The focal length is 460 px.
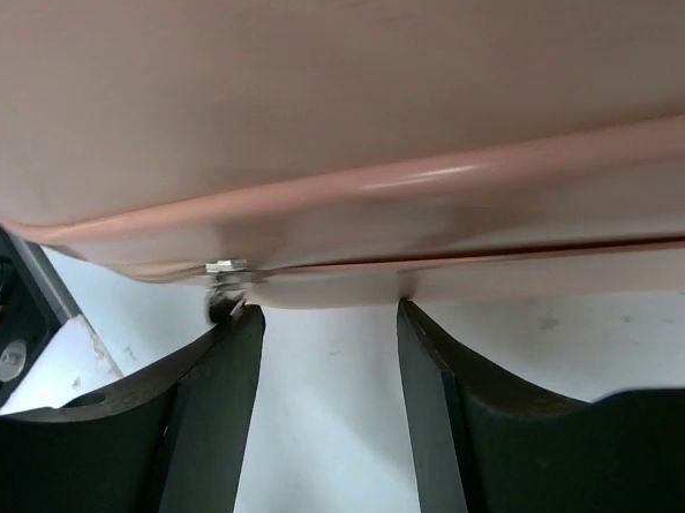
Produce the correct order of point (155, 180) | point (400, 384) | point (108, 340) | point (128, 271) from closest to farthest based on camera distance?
point (155, 180), point (128, 271), point (400, 384), point (108, 340)

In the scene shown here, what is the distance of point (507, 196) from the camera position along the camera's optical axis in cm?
7.5

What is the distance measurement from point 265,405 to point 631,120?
19.8cm

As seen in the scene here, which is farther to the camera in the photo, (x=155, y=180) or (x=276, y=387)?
(x=276, y=387)

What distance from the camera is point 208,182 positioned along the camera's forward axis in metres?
0.082

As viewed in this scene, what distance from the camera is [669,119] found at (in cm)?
6.3

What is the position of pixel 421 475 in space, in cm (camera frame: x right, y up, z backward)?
(1.8, -5.0, -10.4)

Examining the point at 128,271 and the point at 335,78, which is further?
the point at 128,271

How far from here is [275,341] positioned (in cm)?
23.2

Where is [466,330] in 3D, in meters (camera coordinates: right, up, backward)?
(0.051, -0.031, -0.189)

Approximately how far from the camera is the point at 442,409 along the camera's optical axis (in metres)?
0.077

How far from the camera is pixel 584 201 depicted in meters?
0.076

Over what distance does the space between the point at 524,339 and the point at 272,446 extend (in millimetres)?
122

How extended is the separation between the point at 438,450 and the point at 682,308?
12.7cm

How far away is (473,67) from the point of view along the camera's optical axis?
0.060 m

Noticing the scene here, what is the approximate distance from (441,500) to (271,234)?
0.193 ft

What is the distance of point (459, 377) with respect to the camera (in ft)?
0.277

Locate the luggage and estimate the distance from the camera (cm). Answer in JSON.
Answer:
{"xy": [321, 89], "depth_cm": 6.5}
